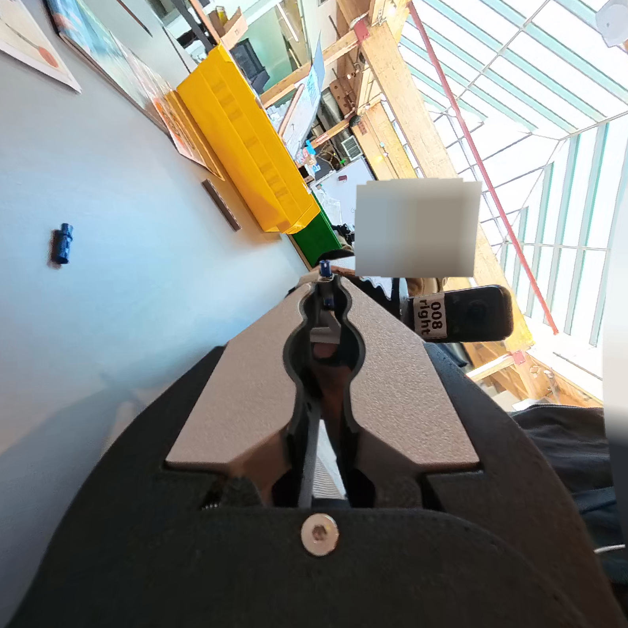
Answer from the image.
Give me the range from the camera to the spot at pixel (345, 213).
393.7cm
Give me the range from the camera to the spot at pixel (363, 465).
7.2cm
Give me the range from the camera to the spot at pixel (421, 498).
5.9cm
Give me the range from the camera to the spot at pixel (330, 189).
392.3cm
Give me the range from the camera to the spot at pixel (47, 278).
14.3cm
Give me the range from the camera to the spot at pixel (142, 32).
52.8cm
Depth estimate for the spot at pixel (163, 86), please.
46.3cm
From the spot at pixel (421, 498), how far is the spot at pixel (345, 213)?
410.0cm
